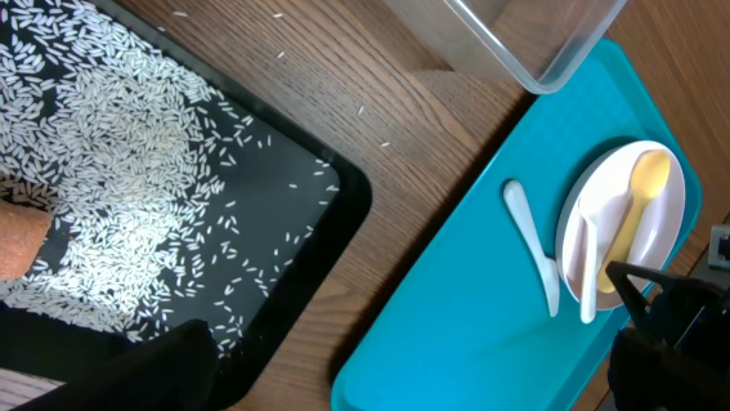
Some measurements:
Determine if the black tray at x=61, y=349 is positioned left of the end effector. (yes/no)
Yes
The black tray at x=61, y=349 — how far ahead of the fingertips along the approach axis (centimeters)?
10.3
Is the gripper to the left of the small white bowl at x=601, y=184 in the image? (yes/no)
Yes
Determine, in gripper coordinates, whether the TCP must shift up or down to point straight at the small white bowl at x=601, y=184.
down
